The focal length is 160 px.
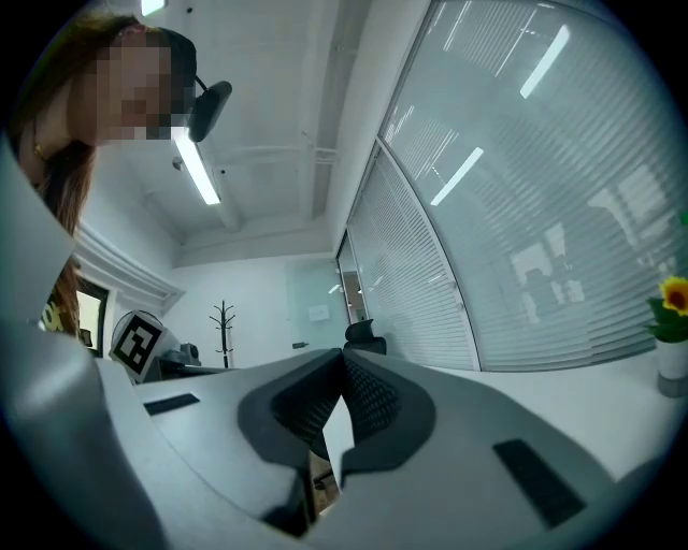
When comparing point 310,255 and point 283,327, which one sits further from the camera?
point 310,255

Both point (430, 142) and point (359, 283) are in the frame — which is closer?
point (430, 142)

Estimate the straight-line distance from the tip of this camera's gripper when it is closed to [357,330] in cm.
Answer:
119.3

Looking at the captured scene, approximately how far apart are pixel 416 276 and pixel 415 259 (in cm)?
9.7

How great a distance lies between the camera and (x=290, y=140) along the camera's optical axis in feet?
5.600

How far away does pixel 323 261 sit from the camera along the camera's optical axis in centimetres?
259.8

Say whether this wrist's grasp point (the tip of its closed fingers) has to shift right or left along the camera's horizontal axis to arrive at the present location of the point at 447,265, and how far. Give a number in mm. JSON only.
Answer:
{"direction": "right", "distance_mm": 455}

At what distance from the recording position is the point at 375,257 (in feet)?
4.374

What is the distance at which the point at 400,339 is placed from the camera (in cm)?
106.0

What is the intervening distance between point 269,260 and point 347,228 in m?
1.401

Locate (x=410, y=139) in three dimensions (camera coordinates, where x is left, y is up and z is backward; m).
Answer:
(-0.363, 0.736, -0.720)

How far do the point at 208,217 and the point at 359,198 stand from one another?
269.4 centimetres

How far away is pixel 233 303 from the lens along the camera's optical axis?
207.1 centimetres

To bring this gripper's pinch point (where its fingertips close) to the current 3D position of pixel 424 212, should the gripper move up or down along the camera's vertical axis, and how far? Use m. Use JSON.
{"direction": "up", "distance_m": 0.348}

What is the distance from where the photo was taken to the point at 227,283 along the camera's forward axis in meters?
2.184

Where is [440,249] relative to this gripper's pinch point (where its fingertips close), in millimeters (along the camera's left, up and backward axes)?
(-440, 150, -565)

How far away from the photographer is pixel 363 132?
45.09 inches

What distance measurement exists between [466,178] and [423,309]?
666 mm

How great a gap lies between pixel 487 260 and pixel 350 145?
1.666 metres

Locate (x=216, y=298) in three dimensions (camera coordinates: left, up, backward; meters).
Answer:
(1.924, -0.406, -2.052)

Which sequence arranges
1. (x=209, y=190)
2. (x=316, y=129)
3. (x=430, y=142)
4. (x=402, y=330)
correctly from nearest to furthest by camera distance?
(x=430, y=142)
(x=402, y=330)
(x=209, y=190)
(x=316, y=129)

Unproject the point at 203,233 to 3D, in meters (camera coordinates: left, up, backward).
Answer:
(2.700, 0.719, -2.491)

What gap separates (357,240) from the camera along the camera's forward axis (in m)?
1.693

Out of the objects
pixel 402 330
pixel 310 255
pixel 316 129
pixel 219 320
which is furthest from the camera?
pixel 310 255

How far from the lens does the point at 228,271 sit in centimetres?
226.6

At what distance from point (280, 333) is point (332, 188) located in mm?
2241
